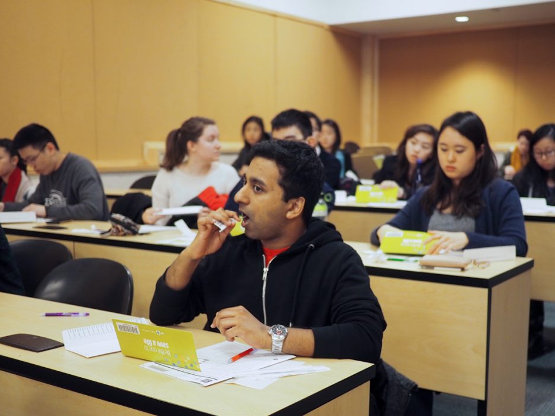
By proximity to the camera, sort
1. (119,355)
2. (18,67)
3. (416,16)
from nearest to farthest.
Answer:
1. (119,355)
2. (18,67)
3. (416,16)

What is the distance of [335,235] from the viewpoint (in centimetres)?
186

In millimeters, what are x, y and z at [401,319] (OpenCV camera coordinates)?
(499, 447, 2645)

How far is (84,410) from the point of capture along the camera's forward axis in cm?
149

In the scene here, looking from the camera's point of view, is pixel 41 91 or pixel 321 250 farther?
pixel 41 91

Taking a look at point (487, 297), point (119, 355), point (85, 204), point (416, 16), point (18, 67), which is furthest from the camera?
point (416, 16)

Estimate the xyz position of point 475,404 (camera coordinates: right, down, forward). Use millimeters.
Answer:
(977, 973, 3244)

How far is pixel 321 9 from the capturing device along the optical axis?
10064 mm

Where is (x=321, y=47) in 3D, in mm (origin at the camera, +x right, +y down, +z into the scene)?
(668, -2455, 10103)

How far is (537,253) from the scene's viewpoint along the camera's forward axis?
384 centimetres

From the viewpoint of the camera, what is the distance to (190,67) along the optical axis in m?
7.95

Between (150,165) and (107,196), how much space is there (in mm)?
1559

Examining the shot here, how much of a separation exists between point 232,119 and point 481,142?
19.3ft

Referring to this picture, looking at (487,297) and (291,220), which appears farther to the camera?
(487,297)

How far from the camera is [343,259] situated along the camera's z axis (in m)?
1.79

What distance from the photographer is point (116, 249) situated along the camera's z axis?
3337mm

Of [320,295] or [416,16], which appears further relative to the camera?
[416,16]

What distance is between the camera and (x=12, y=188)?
4.99 metres

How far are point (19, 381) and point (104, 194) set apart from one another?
2.92 m

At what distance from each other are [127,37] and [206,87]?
1340 millimetres

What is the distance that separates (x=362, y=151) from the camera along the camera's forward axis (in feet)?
30.1

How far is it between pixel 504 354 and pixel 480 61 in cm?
887

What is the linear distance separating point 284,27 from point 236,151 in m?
2.05
